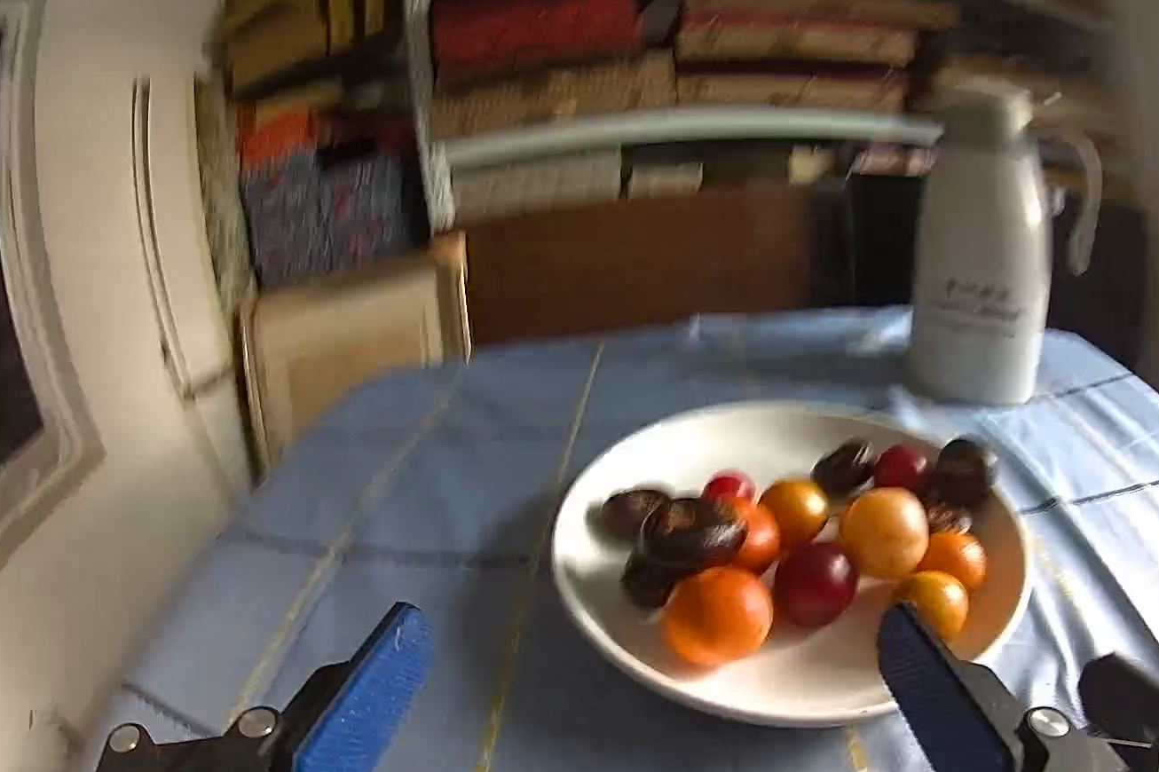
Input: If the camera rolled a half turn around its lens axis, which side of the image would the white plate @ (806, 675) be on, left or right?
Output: left
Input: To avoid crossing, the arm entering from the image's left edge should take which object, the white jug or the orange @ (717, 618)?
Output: the orange
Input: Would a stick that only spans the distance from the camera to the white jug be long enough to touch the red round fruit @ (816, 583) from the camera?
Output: yes
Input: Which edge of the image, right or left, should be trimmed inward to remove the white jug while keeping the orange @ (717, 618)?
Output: right
